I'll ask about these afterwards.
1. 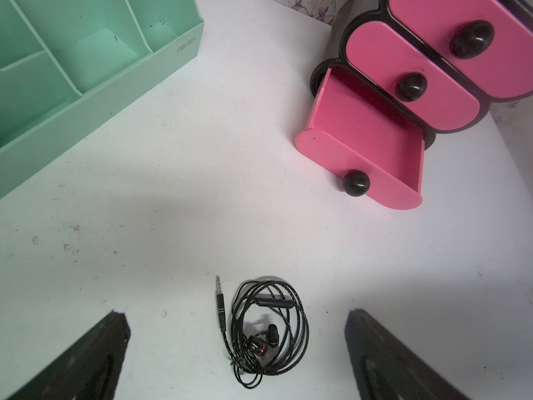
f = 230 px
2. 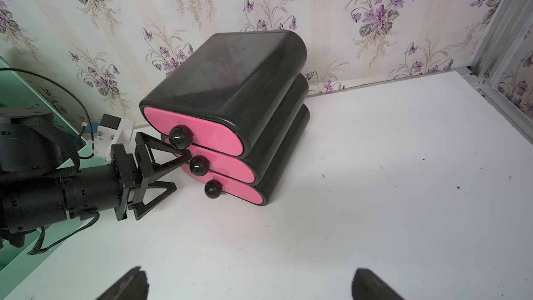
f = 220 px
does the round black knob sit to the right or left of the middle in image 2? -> Left.
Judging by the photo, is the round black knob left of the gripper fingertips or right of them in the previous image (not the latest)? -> Right.
